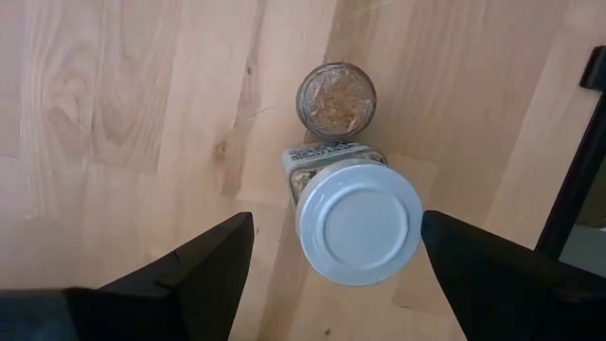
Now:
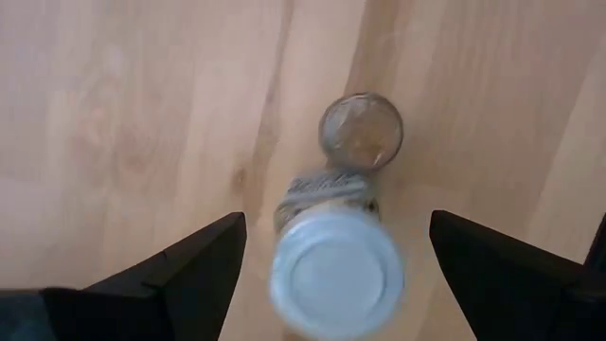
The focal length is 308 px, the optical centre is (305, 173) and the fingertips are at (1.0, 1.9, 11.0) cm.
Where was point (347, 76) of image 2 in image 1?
[325, 47]
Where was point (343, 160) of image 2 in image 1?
[320, 129]
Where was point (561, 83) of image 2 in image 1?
[528, 59]
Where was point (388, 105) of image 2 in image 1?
[362, 74]
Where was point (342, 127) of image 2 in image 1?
[318, 96]
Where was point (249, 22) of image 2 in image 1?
out of view
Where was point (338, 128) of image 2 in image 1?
[314, 97]
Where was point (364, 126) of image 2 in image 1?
[338, 95]
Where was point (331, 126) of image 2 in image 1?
[308, 95]
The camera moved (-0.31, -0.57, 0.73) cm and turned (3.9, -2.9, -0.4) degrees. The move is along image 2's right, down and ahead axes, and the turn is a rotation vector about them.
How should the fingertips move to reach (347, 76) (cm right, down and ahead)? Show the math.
Match in image 1: (325, 47)
Lens distortion: small
With the camera's turn undone = (325, 47) rotated by (-3.9, 2.9, 0.4) degrees = (341, 71)
Parallax in x = 341 - 347 = -6 px, too small to triangulate
Depth by eye: about 19.0 cm
Right of the camera = (x - centre x) * depth / focal length = (347 - 305) * 19.0 / 308 = 2.6 cm
Down from the camera = (y - centre y) * depth / focal length = (76 - 173) * 19.0 / 308 = -6.0 cm
From the fingertips = (right, down, depth) - fingertips = (2.6, -6.0, 19.0) - (1.0, 1.9, 11.0) = (1.6, -7.9, 8.0) cm
Would closing now pinch that exact spot? no
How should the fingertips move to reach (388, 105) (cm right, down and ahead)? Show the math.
Match in image 1: (362, 74)
Lens distortion: small
With the camera's turn undone = (362, 74) rotated by (-3.9, 2.9, 0.4) degrees = (378, 96)
Parallax in x = 378 - 388 = -10 px
Pixels from centre = 378 - 305 = 73 px
Depth = (focal length * move right - pixels from centre * move ahead) / parallax = (308 * (-0.31) - 73 * 0.73) / (-10) = (-95.48 - 53.29) / (-10) = -148.77 / (-10) = 14.9 cm
Right of the camera = (x - centre x) * depth / focal length = (388 - 305) * 14.9 / 308 = 4.0 cm
Down from the camera = (y - centre y) * depth / focal length = (105 - 173) * 14.9 / 308 = -3.3 cm
From the fingertips = (right, down, depth) - fingertips = (4.0, -3.3, 14.9) - (1.0, 1.9, 11.0) = (3.0, -5.2, 3.9) cm
Would closing now pinch that exact spot? no
